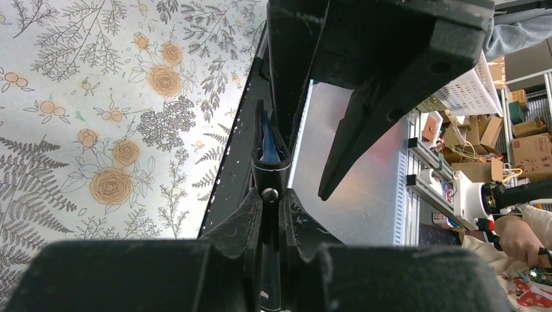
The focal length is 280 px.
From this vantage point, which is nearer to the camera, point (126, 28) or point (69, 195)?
point (69, 195)

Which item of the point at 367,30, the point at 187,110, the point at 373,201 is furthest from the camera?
the point at 373,201

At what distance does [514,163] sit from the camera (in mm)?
3102

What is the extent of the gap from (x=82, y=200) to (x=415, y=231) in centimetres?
72.2

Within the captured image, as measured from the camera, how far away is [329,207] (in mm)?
517

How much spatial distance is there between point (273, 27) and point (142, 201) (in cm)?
27.9

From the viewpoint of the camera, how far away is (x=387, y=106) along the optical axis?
0.132 meters

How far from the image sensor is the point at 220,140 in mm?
398

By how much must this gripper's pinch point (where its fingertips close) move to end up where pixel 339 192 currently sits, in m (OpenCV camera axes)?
(0.123, 0.047, 0.394)

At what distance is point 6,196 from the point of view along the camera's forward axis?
0.811ft

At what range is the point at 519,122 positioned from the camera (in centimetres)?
338.9

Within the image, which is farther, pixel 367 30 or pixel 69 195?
pixel 69 195

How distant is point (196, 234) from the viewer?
1.159ft

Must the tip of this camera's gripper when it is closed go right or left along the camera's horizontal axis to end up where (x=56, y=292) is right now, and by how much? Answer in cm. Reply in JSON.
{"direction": "left", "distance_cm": 2.1}

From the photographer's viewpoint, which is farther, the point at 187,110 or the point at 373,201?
the point at 373,201

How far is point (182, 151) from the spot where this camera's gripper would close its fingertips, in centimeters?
24.3

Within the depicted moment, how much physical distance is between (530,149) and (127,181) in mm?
4044

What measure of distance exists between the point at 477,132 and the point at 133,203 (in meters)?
3.641

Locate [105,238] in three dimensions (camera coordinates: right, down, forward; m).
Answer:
(-0.180, 0.084, 0.289)

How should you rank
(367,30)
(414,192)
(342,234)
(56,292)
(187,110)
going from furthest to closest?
(414,192) → (342,234) → (187,110) → (367,30) → (56,292)

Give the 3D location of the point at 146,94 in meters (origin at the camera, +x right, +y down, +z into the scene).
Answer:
(-0.160, -0.079, 0.341)

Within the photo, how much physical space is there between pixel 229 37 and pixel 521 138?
156.34 inches

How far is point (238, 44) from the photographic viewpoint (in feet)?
1.470

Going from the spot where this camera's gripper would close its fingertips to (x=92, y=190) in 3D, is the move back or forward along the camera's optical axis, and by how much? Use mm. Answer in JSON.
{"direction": "forward", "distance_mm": 140}

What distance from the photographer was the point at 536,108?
3332 millimetres

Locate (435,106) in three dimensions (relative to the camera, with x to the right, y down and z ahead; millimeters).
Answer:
(461, -152, 808)

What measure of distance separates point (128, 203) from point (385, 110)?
0.946 ft
